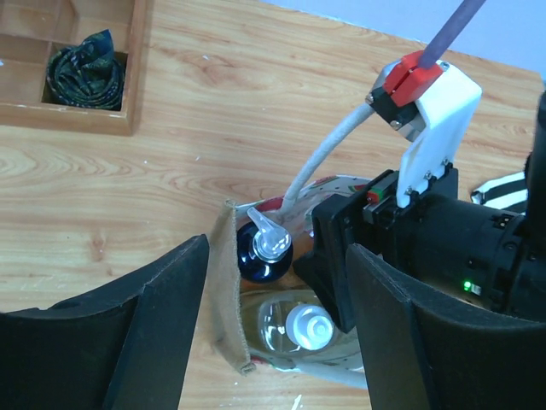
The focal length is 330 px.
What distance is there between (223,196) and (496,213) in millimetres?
317

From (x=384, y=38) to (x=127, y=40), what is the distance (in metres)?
0.43

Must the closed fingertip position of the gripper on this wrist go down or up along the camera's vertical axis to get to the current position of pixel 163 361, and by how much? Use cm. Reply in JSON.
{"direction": "down", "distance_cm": 2.6}

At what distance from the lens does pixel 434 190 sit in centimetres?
20.1

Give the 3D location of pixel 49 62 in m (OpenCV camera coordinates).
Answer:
(-0.247, -0.157, 0.355)

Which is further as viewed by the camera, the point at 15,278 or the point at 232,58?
the point at 232,58

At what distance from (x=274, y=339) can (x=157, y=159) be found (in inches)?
10.94

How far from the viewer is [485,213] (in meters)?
0.18

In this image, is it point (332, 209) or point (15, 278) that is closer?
point (332, 209)

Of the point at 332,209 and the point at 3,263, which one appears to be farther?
the point at 3,263

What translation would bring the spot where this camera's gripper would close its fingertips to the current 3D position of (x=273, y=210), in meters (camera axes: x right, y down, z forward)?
(-0.003, -0.016, 0.142)

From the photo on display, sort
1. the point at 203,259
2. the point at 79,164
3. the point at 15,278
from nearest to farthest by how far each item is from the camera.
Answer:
the point at 203,259 < the point at 15,278 < the point at 79,164

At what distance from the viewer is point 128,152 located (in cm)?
41.5

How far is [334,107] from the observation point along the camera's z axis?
52.2 centimetres

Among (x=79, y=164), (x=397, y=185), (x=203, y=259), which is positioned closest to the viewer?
(x=203, y=259)

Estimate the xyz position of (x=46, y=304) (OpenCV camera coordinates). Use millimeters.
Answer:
(-244, 101, 346)

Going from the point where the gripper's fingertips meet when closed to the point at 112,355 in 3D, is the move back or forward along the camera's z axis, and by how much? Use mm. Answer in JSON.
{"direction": "back", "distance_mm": 83}

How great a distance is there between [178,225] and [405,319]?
14.16 inches

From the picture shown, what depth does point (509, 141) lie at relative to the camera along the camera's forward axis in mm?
609

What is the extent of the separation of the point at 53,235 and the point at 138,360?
1.181 ft

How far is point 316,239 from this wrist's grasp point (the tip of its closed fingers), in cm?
5.8

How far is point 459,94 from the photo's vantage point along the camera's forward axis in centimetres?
16.7

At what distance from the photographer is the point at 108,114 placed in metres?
0.37

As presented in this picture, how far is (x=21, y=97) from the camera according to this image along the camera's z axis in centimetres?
39.5

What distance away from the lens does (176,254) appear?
12.0 centimetres

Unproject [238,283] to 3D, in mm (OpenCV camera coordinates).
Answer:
(-30, 56, 250)

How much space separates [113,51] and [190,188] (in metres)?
0.17
